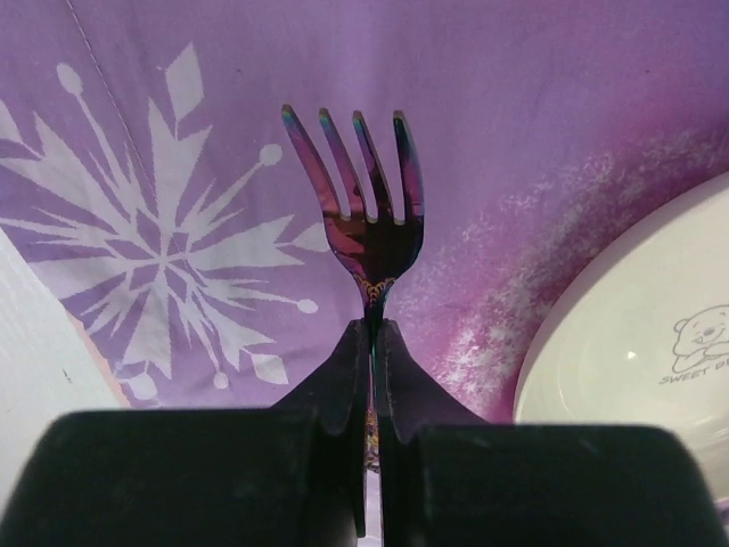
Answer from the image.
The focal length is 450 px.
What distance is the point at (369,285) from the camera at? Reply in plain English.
The point at (369,285) lies at roughly 12.9 cm from the camera.
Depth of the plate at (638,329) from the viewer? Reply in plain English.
The estimated depth of the plate at (638,329) from the camera is 18.9 cm.
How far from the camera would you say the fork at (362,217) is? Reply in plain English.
The camera is separated from the fork at (362,217) by 12.2 cm.
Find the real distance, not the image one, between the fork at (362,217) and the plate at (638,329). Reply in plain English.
The fork at (362,217) and the plate at (638,329) are 14.1 cm apart.
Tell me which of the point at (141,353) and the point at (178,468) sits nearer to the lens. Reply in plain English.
Weighing the point at (141,353) against the point at (178,468) for camera distance, the nearer is the point at (178,468).
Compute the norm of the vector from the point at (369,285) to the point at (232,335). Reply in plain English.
Taking depth into account, the point at (369,285) and the point at (232,335) are 6.8 cm apart.
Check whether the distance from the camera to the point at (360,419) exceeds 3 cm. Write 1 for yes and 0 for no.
1
